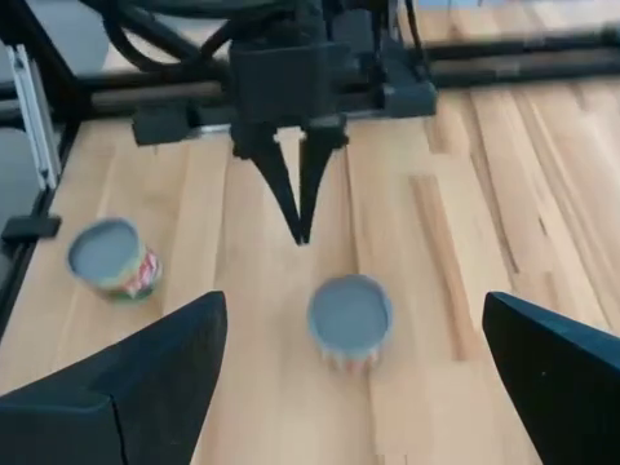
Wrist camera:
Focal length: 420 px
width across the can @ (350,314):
0.064 m
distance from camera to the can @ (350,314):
0.323 m
